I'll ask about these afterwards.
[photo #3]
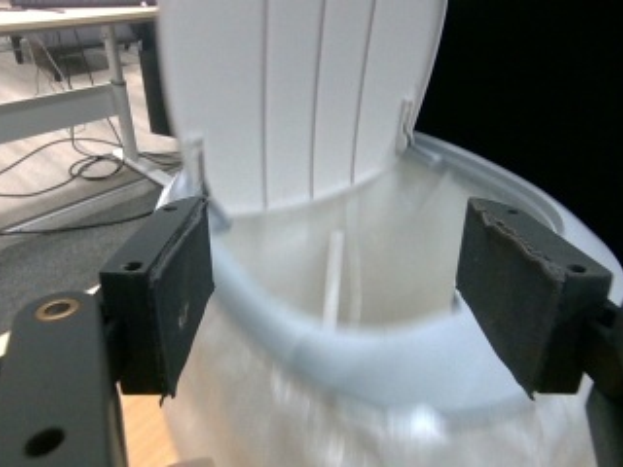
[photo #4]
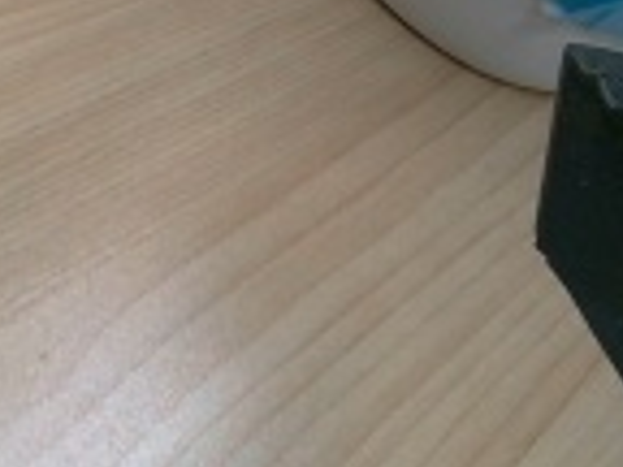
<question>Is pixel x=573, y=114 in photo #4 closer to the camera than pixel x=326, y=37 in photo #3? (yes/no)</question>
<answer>Yes</answer>
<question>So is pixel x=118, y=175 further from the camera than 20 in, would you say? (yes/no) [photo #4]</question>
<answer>No</answer>
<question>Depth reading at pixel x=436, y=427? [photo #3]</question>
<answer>4.8 in</answer>
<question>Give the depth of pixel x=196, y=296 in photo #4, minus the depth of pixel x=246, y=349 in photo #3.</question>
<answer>2.4 in</answer>
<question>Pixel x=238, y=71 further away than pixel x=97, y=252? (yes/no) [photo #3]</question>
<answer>No</answer>
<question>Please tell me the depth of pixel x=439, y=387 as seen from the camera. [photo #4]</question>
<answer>8.1 in</answer>
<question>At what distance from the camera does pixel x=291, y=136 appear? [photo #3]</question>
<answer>9.2 in</answer>
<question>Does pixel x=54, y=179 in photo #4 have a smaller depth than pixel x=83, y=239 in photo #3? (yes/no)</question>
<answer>Yes</answer>
